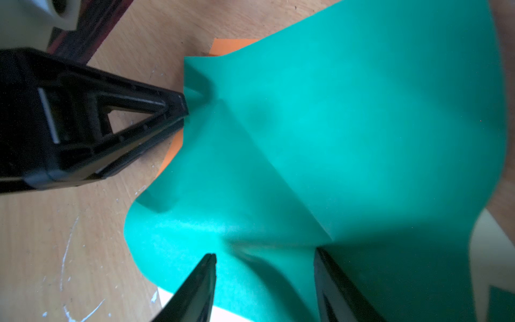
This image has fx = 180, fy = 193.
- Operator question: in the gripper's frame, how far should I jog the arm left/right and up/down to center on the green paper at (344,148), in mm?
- Move the gripper 46 millimeters to the right and 48 millimeters up.
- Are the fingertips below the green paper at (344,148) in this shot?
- Yes.
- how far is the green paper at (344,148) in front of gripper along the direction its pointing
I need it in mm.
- 31 millimeters.
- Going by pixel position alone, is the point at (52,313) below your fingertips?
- Yes.
